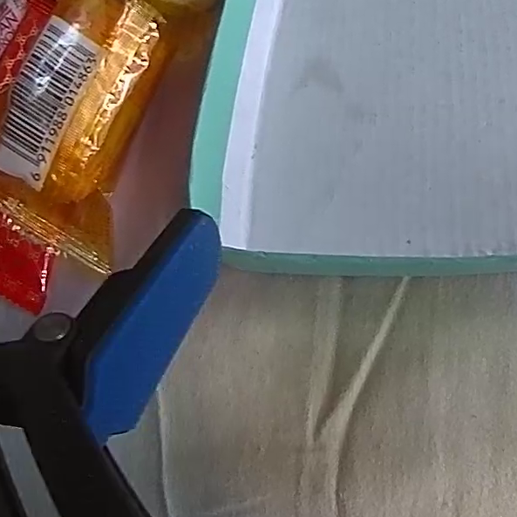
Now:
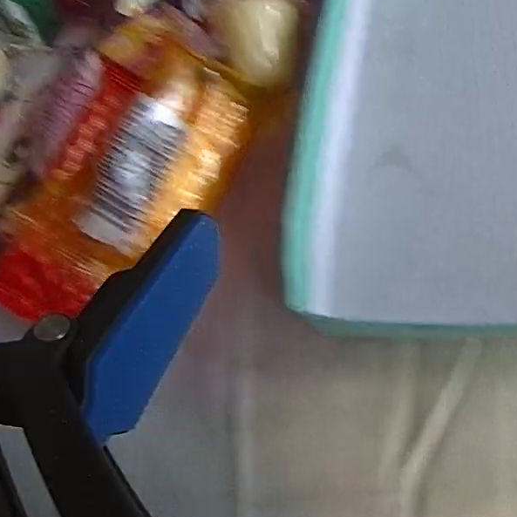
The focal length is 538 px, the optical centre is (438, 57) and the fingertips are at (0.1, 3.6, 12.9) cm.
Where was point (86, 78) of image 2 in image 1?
[14, 11]
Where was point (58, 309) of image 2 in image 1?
out of view
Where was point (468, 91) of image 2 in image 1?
[403, 3]
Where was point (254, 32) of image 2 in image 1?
out of view
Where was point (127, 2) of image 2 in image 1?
out of view
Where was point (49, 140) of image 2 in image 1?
out of view
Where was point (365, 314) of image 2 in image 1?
[282, 246]
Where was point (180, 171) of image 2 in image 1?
[90, 95]
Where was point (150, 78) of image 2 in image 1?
[65, 1]
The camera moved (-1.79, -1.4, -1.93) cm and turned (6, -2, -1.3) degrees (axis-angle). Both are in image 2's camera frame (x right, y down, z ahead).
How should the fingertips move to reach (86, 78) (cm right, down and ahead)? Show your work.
Same point in image 1: (14, 11)
Lens distortion: too large to triangulate
Depth by eye ≈ 20.3 cm
Right of the camera ≈ -15.8 cm
Down from the camera ≈ 0.9 cm
From the fingertips = (right, down, depth) - fingertips = (-15.8, 0.9, 20.3) - (0.1, 3.6, 12.9) = (-15.9, -2.7, 7.4) cm
Between the fingers? no
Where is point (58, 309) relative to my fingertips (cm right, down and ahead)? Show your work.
Same point in image 1: out of view, so can't triangulate
Depth by eye ≈ 15.1 cm
Right of the camera ≈ -14.6 cm
Down from the camera ≈ 9.7 cm
From the fingertips = (right, down, depth) - fingertips = (-14.6, 9.7, 15.1) - (0.1, 3.6, 12.9) = (-14.7, 6.1, 2.2) cm
Between the fingers? no
